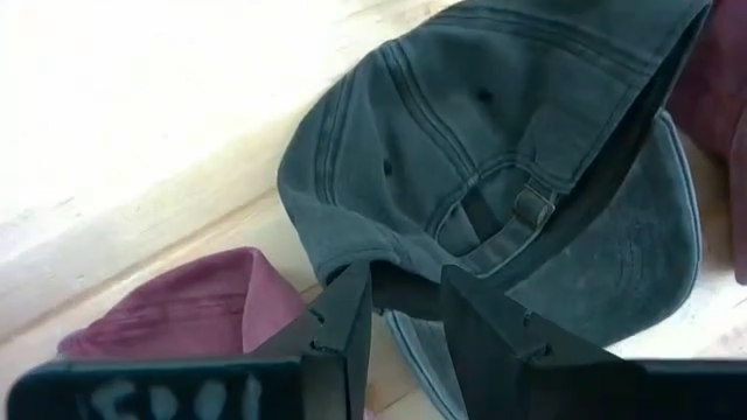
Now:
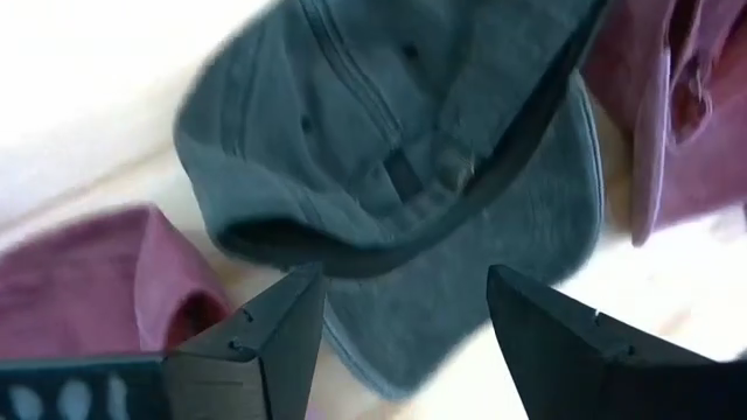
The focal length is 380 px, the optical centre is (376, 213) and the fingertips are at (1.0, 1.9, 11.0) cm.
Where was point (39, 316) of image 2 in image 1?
[158, 348]
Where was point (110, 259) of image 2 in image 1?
[216, 297]
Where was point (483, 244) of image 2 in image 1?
[566, 282]
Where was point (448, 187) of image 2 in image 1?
[528, 225]
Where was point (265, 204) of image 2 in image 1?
[363, 248]
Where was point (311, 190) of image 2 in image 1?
[395, 232]
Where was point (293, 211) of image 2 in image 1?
[389, 254]
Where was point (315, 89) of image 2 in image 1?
[396, 135]
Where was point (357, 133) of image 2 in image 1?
[435, 175]
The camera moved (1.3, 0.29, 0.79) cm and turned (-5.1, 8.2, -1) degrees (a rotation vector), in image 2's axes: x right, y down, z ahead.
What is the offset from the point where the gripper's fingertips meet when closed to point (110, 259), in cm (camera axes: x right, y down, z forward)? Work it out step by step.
Match in image 1: (216, 297)
Lens distortion: small, but the point shifts too little to triangulate reliably
Estimated depth ~ 16.2 cm
Right of the camera ~ -11.5 cm
Down from the camera ~ 2.0 cm
From the fingertips = (right, down, depth) - fingertips = (-11.5, 2.0, 16.2) - (1.0, 1.9, 11.0) = (-12.5, 0.1, 5.2) cm
Is that point where the fingertips would close? no
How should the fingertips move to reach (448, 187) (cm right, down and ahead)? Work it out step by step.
Match in image 1: (528, 225)
Lens distortion: small
With the camera's turn undone = (528, 225) rotated by (5.1, -8.2, 1) degrees = (468, 193)
Disparity in x = 468 - 448 = 20 px
Pixels from centre = 468 - 376 = 92 px
Depth = (focal length * move right - pixels from centre * move ahead) / disparity = (380 * 1.3 - 92 * 0.79) / 20 = (494 - 72.68) / 20 = 421.32 / 20 = 21.1 cm
Right of the camera = (x - centre x) * depth / focal length = (448 - 376) * 21.1 / 380 = 4.0 cm
Down from the camera = (y - centre y) * depth / focal length = (187 - 213) * 21.1 / 380 = -1.4 cm
From the fingertips = (right, down, depth) - fingertips = (4.0, -1.4, 21.1) - (1.0, 1.9, 11.0) = (3.0, -3.3, 10.1) cm
Is that point where the fingertips would close? no
